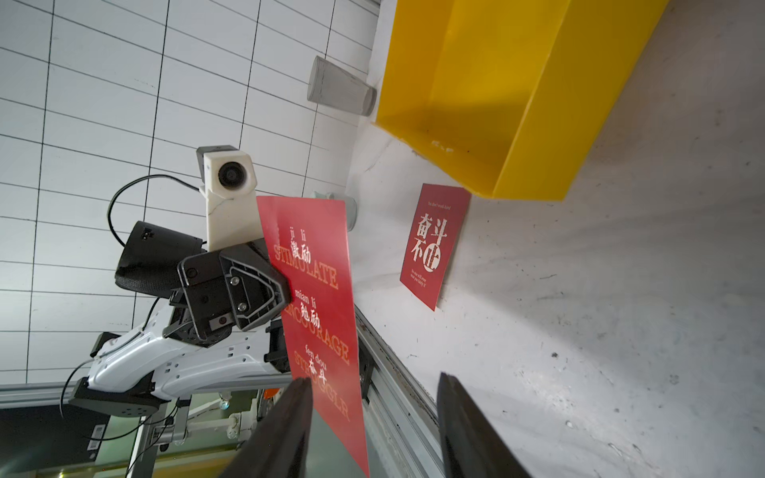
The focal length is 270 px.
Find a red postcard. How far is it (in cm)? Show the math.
Location: (442, 206)
Edge pixels: (417, 296), (448, 186)
Apparent span = sqrt((448 - 417)**2 + (296 - 186)**2) = 114 px
Actual span ~ 14.2 cm
Distance = focal length * actual span / apparent span = 270 * 14.2 / 114 = 33.6 cm
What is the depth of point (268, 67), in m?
0.66
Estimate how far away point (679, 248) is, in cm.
15.3
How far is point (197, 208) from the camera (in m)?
0.64
